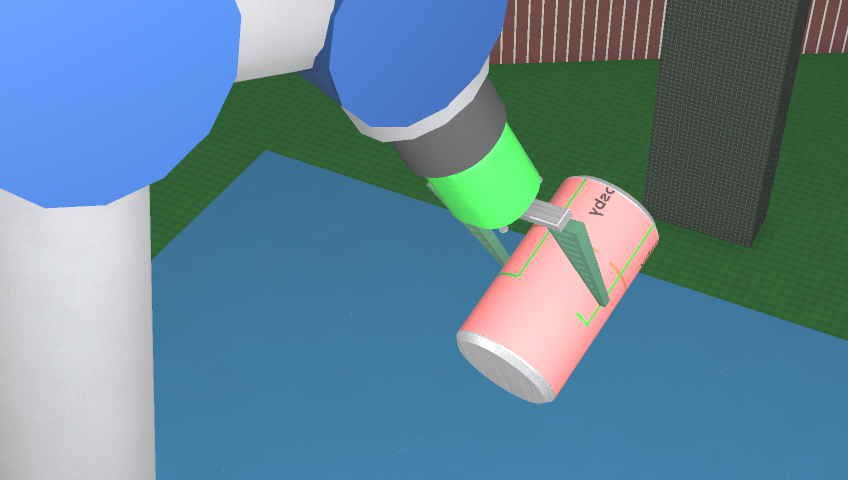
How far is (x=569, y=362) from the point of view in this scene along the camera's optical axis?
702mm

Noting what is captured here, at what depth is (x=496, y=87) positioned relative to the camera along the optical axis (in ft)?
9.561

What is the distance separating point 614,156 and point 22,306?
233.4 cm

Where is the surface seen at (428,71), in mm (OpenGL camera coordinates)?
(2, 73, -549)

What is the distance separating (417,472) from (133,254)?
26.25 inches

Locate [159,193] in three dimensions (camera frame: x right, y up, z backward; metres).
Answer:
(-0.552, 0.097, -2.646)

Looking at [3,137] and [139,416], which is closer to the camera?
[3,137]

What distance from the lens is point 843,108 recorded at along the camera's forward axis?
9.266ft

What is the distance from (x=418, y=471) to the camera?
1.096 m

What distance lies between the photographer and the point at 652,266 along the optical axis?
8.023ft

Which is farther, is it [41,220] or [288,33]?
[288,33]

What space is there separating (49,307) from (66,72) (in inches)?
4.13

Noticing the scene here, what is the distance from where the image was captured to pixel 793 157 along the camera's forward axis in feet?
8.839

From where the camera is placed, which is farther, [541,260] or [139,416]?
[541,260]

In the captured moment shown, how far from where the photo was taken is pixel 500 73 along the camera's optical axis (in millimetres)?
2957

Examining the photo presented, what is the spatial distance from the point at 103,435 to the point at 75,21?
18.8cm

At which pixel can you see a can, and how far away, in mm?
(552, 296), 697 mm

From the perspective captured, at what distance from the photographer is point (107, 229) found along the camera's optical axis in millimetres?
446
